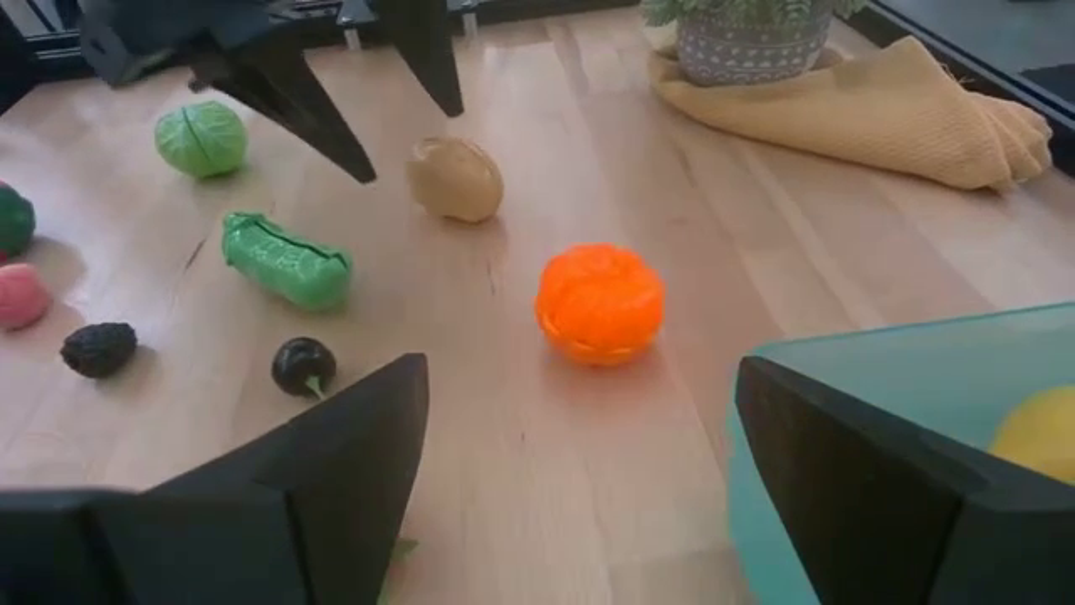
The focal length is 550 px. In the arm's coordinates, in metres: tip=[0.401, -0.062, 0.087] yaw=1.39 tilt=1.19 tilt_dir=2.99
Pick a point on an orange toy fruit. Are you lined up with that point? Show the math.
Orange toy fruit: at (598, 305)
Spot straight below the gripper: (592, 577)
Gap right in the image: about 0.009 m
Gap up in the image: about 0.085 m
Image right, in the arm's axes = (cos(yaw), sin(yaw)) = (cos(1.39), sin(1.39)) = (0.180, 0.984)
Image up, in the arm's axes = (-sin(yaw), cos(yaw)) = (-0.984, 0.180)
Move = gap right * image right + gap up * image up = 0.009 * (0.180, 0.984) + 0.085 * (-0.984, 0.180) = (-0.082, 0.024) m
New position = tip + move = (0.401, -0.062) + (-0.082, 0.024) = (0.319, -0.038) m
Length of the move = sqrt((-0.082)^2 + 0.024^2) = 0.085 m
Lined up (within 0.02 m)? 0.085 >= 0.02, so no
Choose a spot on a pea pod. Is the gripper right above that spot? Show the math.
Pea pod: at (299, 269)
Spot straight below the gripper: (592, 577)
Gap right in the image: about -0.123 m
Gap up in the image: about 0.124 m
Image right, in the arm's axes = (cos(yaw), sin(yaw)) = (cos(1.39), sin(1.39)) = (0.180, 0.984)
Image up, in the arm's axes = (-sin(yaw), cos(yaw)) = (-0.984, 0.180)
Move = gap right * image right + gap up * image up = -0.123 * (0.180, 0.984) + 0.124 * (-0.984, 0.180) = (-0.144, -0.099) m
New position = tip + move = (0.401, -0.062) + (-0.144, -0.099) = (0.257, -0.161) m
Length of the move = sqrt((-0.144)^2 + (-0.099)^2) = 0.175 m
Lined up (within 0.02 m)? 0.175 >= 0.02, so no
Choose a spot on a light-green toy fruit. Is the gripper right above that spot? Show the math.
Light-green toy fruit: at (199, 131)
Spot straight below the gripper: (592, 577)
Gap right in the image: about -0.223 m
Gap up in the image: about 0.246 m
Image right, in the arm's axes = (cos(yaw), sin(yaw)) = (cos(1.39), sin(1.39)) = (0.180, 0.984)
Image up, in the arm's axes = (-sin(yaw), cos(yaw)) = (-0.984, 0.180)
Move = gap right * image right + gap up * image up = -0.223 * (0.180, 0.984) + 0.246 * (-0.984, 0.180) = (-0.282, -0.175) m
New position = tip + move = (0.401, -0.062) + (-0.282, -0.175) = (0.119, -0.237) m
Length of the move = sqrt((-0.282)^2 + (-0.175)^2) = 0.332 m
Lined up (within 0.02 m)? 0.332 >= 0.02, so no
